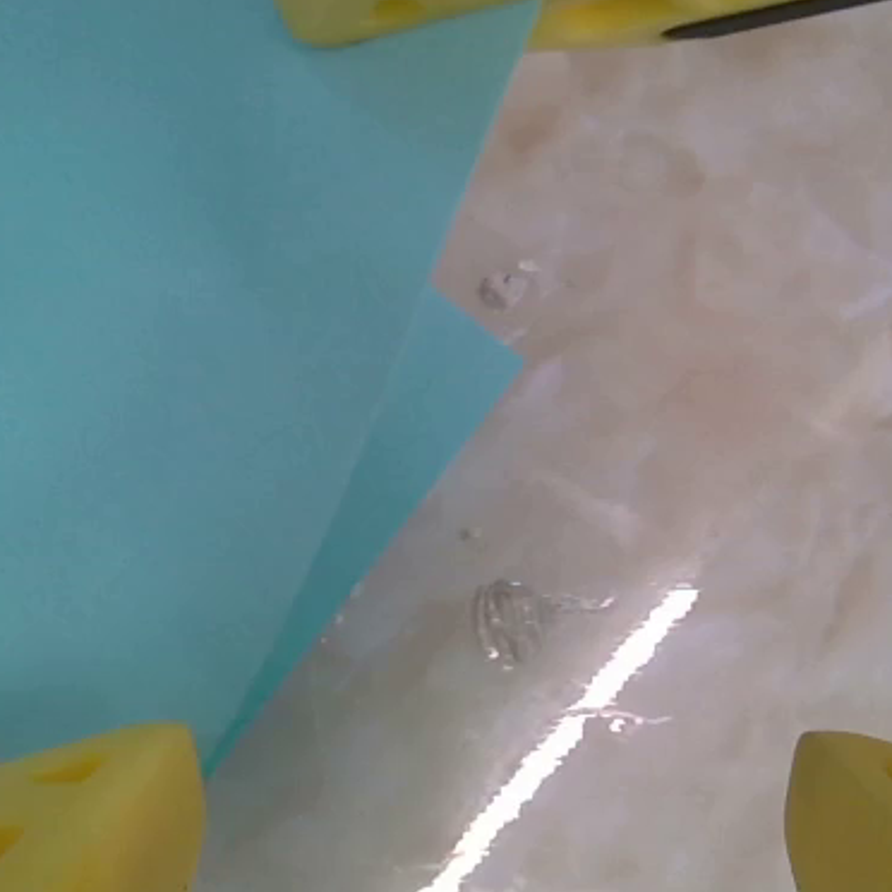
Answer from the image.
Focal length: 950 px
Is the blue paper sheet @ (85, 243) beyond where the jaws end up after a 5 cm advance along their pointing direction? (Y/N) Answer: N
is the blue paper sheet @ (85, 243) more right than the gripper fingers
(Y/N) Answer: N
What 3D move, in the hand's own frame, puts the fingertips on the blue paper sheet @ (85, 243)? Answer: left 4.2 cm, up 4.7 cm, forward 2.4 cm
